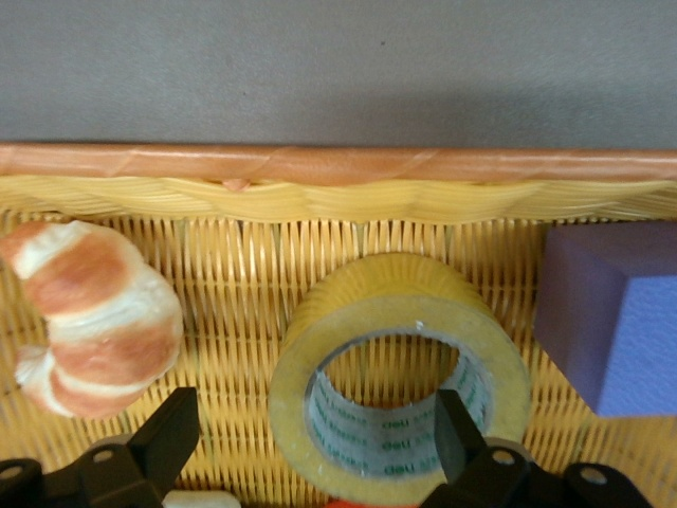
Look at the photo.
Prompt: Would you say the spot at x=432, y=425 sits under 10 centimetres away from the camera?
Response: No

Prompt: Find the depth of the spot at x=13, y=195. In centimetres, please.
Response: 16.5 centimetres

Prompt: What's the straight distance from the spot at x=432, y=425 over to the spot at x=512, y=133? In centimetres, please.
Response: 15.0 centimetres

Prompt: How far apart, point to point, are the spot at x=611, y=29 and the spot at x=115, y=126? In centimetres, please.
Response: 22.4 centimetres

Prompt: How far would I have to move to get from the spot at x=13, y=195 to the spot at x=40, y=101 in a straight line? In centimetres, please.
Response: 5.0 centimetres

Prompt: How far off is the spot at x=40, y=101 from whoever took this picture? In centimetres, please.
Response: 18.5 centimetres

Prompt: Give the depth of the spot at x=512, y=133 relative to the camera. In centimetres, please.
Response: 18.9 centimetres

